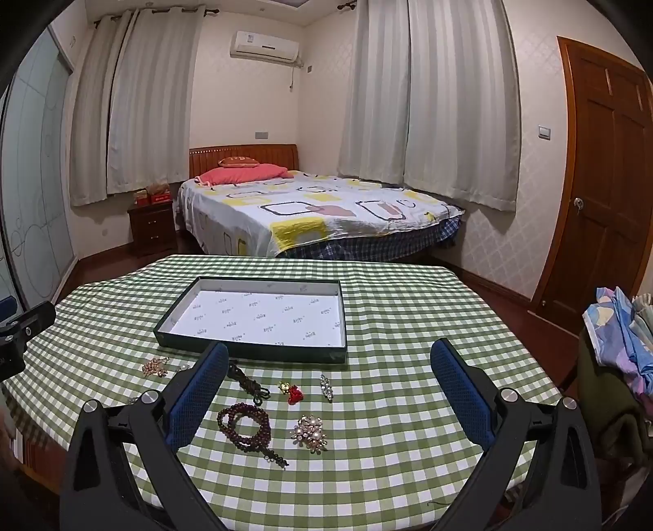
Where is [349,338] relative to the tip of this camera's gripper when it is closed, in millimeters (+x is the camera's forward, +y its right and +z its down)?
(298, 32, 78)

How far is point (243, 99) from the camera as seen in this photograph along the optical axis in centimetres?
227.5

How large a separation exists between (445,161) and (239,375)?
1.793m

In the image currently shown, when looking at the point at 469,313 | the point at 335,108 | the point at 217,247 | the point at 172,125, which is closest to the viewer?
the point at 469,313

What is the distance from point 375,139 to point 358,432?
7.132 feet

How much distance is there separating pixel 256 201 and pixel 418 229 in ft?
2.830

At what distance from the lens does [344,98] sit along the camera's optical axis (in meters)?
2.158

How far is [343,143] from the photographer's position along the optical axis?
2218 millimetres

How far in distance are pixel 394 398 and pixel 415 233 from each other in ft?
3.645

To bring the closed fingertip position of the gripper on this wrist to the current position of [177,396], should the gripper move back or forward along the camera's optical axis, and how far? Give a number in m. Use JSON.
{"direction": "back", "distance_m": 0.061}

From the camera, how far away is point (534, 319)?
1288 millimetres

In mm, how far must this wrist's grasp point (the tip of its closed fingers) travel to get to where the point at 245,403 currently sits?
239

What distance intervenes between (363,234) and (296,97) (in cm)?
274.6

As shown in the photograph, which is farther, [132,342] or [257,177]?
[257,177]

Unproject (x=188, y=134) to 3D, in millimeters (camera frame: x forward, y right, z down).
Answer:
(1941, -1434, -1398)

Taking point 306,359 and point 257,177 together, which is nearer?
point 306,359

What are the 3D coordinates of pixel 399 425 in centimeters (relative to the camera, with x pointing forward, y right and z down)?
(26.4, 8.7, 19.1)

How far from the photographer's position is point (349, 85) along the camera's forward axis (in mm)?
1891

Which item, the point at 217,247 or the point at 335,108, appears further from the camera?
the point at 335,108

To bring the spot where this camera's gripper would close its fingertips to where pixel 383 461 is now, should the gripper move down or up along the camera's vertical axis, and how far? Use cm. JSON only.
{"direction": "down", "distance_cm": 17.6}

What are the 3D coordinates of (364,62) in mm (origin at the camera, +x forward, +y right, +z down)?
(1723, 319, -1984)

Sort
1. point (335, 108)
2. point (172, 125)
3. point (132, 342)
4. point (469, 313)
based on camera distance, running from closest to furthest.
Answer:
point (132, 342) → point (469, 313) → point (172, 125) → point (335, 108)

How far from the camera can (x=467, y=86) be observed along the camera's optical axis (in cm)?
118.0

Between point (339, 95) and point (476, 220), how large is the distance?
191.2cm

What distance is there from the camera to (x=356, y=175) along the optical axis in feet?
7.294

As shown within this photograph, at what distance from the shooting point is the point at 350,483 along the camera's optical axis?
195mm

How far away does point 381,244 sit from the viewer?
114.0 centimetres
